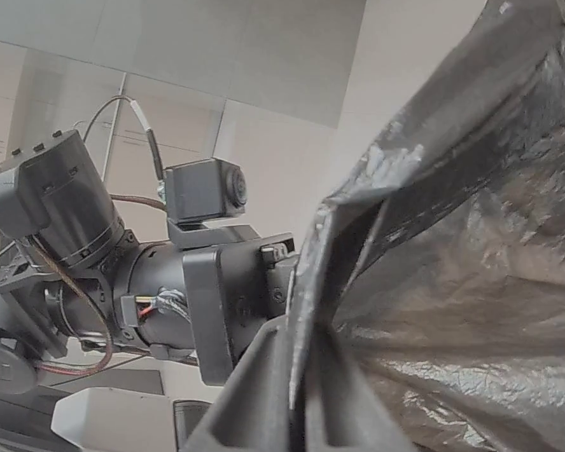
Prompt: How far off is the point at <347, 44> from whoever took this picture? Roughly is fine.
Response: 99cm

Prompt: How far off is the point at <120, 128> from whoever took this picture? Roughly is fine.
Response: 209cm

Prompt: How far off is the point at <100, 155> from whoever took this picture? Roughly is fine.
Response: 215cm

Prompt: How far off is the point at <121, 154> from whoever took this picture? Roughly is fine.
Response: 216cm

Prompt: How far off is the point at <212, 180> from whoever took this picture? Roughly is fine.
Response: 16cm

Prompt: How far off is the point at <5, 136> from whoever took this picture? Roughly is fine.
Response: 179cm

